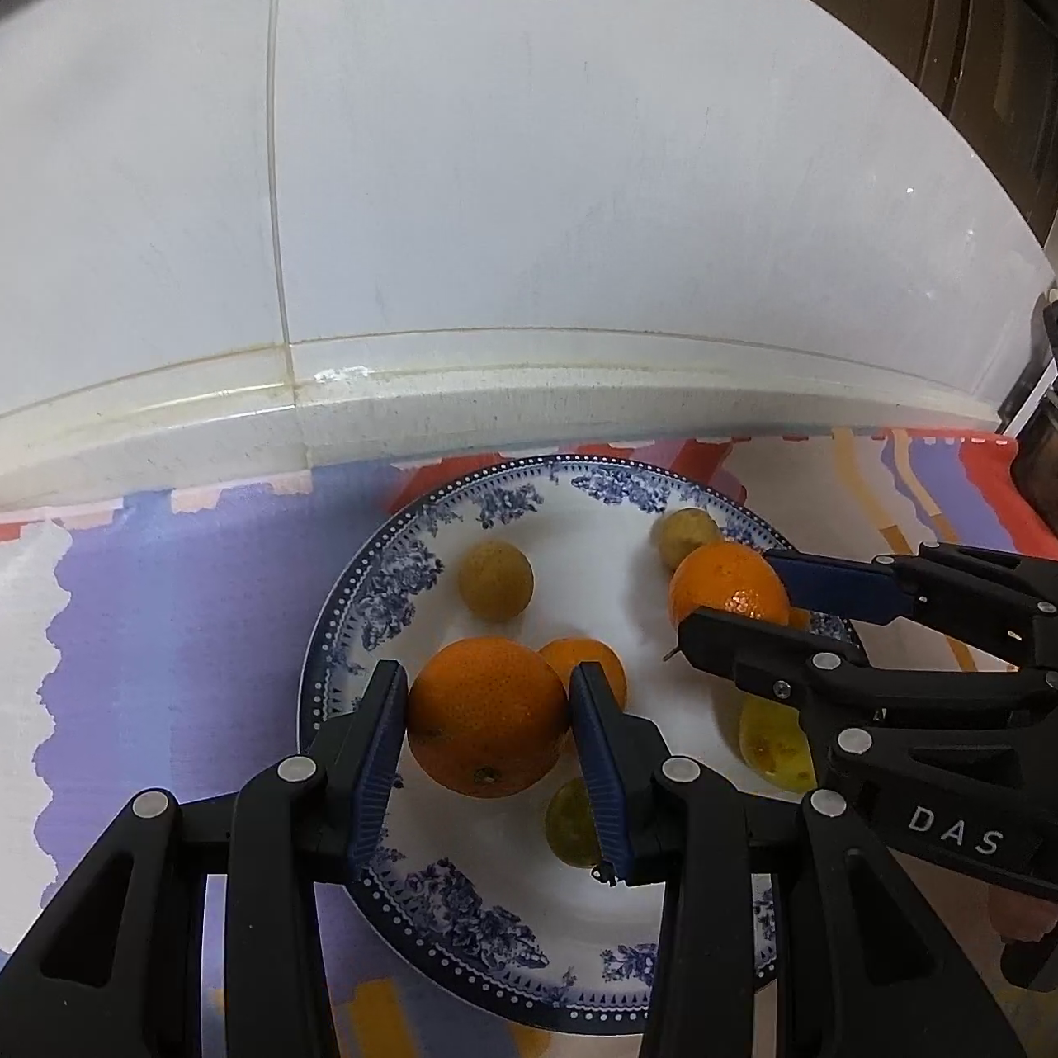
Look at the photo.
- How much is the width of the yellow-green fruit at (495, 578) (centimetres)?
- 2.7 centimeters.
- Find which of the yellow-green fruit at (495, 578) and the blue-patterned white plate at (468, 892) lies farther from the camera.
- The yellow-green fruit.
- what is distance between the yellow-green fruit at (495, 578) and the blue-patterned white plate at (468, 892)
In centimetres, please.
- 9.9 centimeters.
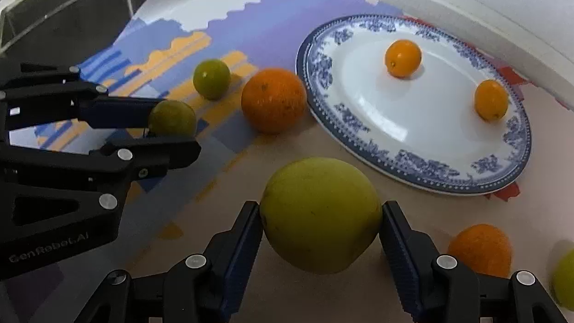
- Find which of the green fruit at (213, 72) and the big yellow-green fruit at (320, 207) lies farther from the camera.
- The green fruit.
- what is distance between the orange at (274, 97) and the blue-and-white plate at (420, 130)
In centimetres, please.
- 10.9 centimeters.
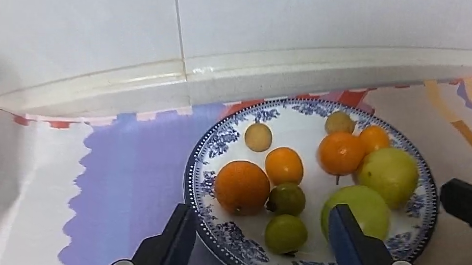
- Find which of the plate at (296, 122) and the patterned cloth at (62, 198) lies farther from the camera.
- The plate.
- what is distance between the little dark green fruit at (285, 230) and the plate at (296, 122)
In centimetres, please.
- 14.4 centimeters.
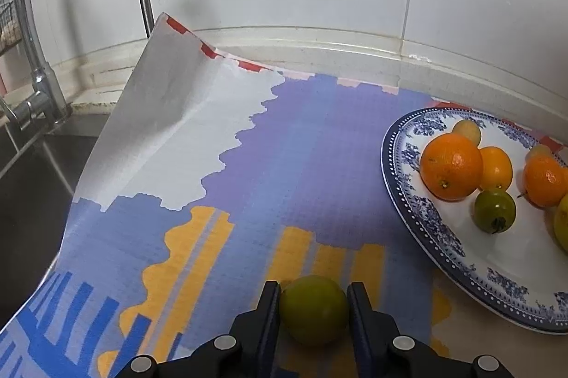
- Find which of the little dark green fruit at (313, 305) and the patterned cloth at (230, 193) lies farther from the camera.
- The patterned cloth.
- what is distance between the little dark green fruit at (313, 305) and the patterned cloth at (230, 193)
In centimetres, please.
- 10.1 centimeters.
